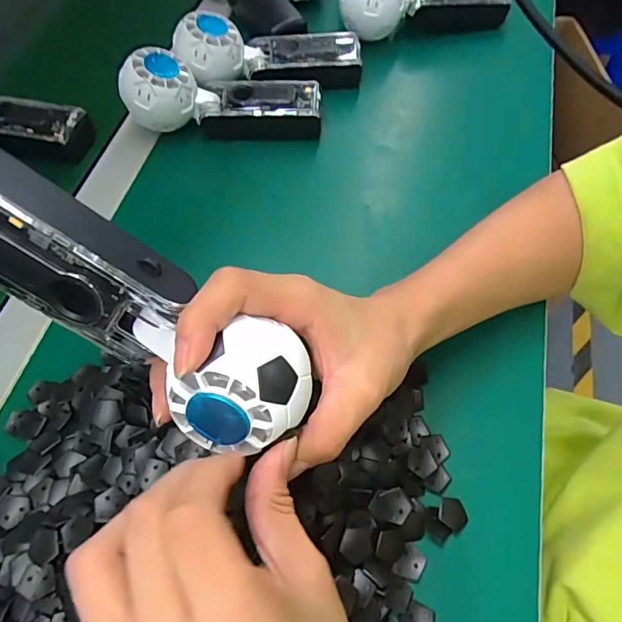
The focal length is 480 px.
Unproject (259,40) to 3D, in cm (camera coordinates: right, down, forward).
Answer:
(-4.8, -25.3, 45.8)

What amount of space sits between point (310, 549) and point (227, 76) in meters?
0.409

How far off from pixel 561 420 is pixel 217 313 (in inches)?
17.13

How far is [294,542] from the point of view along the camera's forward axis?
0.189 meters

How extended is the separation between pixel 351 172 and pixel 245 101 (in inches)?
4.40

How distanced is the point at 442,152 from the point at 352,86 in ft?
0.368

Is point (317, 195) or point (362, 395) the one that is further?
point (317, 195)

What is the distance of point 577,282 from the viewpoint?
329 millimetres

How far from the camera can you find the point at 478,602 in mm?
304

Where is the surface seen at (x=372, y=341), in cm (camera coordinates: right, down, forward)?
(3.1, 1.5, 23.6)

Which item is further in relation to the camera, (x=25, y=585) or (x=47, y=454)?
(x=47, y=454)

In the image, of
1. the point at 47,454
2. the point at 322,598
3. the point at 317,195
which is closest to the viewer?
the point at 322,598

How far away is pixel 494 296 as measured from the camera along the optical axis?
29.8cm

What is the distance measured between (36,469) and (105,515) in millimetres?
63

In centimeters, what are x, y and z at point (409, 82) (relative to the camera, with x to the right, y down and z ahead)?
(9.7, -22.5, 47.8)

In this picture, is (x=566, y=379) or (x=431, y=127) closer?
(x=431, y=127)

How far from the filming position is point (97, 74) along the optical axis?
20.83 inches

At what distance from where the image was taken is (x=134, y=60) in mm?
399

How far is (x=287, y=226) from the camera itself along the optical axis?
41.5 centimetres

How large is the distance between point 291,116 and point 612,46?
3.524 feet

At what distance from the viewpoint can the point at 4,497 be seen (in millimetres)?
286

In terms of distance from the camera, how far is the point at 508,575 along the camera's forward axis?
1.030 feet

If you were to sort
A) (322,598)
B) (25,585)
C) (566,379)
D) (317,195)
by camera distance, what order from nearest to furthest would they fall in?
(322,598), (25,585), (317,195), (566,379)
